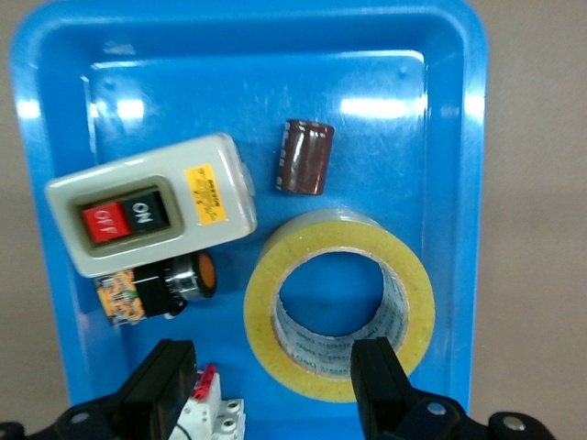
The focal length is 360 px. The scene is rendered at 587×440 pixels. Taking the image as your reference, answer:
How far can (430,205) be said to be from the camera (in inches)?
9.28

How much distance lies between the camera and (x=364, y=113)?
228 mm

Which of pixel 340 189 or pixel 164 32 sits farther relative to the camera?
pixel 340 189

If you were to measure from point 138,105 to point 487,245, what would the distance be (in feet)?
0.831

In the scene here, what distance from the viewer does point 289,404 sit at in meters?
0.270

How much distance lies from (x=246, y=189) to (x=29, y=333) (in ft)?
0.649

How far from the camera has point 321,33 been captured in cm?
20.7

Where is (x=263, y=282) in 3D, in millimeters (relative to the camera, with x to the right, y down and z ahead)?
(-18, 33, 199)

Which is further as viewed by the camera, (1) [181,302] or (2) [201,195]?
(1) [181,302]

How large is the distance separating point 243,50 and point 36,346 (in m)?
0.254

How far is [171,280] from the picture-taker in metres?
0.215

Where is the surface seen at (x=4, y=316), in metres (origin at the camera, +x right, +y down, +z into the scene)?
(-0.208, 0.066, 0.251)

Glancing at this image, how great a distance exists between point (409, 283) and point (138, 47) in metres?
0.211

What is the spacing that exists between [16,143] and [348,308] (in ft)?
0.813

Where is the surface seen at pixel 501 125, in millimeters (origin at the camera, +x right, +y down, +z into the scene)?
(135, -65, 233)

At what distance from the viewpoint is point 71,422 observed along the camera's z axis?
0.090 metres

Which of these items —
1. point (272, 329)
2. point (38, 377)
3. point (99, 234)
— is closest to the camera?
point (99, 234)

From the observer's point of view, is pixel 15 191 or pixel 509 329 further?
pixel 509 329

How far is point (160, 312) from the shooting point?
0.219 meters

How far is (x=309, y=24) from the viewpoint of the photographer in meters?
0.200

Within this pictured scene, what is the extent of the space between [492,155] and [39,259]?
0.317 meters

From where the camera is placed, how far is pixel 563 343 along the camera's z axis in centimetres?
26.6

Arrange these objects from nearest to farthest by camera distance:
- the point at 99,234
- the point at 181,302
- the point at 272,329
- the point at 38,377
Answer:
the point at 99,234 < the point at 272,329 < the point at 181,302 < the point at 38,377
